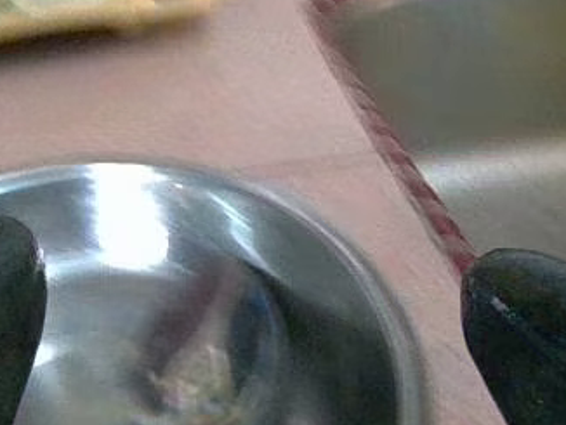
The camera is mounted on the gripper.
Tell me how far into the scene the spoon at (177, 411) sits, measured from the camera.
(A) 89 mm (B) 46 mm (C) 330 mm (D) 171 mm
(D)
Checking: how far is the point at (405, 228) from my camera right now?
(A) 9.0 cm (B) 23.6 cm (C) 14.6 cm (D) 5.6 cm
(B)
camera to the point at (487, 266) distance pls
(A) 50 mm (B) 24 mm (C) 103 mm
(C)
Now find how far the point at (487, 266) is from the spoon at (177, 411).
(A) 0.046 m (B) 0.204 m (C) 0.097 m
(C)
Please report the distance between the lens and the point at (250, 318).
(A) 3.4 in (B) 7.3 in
(B)
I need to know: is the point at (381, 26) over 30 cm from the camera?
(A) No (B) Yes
(B)
